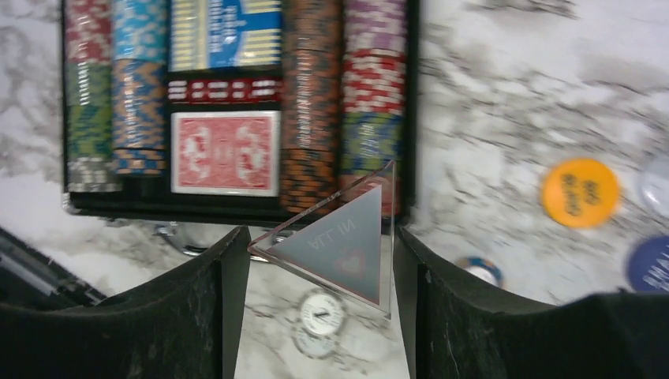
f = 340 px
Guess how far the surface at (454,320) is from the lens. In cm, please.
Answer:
Roughly 7.1 centimeters.
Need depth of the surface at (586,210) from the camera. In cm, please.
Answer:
The depth is 23.5 centimeters.
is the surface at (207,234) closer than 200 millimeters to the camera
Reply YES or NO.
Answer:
NO.
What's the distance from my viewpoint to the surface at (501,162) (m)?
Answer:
Somewhere near 0.248 meters.
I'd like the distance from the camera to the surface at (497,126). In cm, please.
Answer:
The depth is 24.8 centimeters.
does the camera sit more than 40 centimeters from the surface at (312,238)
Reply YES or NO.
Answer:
NO.
